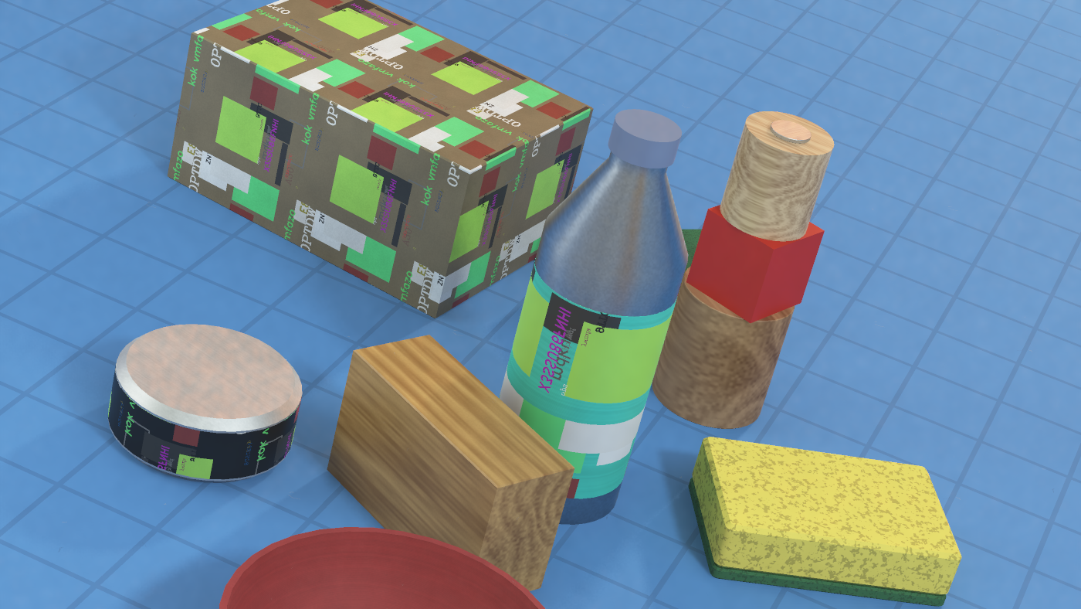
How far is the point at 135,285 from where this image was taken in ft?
3.906

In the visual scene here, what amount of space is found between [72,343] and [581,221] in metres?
0.267

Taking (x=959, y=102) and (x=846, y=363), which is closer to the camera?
(x=846, y=363)

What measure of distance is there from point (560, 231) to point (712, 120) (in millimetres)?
497

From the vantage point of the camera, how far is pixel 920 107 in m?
1.618

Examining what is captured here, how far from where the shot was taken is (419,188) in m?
1.205

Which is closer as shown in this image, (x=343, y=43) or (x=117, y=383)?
(x=117, y=383)

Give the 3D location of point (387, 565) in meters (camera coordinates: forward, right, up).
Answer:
(0.981, -0.063, -0.108)

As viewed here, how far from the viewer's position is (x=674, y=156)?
1031mm

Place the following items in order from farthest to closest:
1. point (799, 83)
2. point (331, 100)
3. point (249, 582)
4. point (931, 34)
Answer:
point (931, 34)
point (799, 83)
point (331, 100)
point (249, 582)

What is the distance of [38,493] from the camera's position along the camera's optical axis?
40.42 inches

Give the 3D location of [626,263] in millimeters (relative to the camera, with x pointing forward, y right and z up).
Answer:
(1030, 37, 18)

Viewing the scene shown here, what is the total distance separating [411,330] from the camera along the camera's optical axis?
1214 mm

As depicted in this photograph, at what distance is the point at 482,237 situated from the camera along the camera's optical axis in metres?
1.234

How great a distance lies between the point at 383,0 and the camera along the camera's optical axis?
1.566m

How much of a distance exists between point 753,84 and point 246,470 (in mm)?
632

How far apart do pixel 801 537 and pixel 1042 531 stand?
0.170 metres
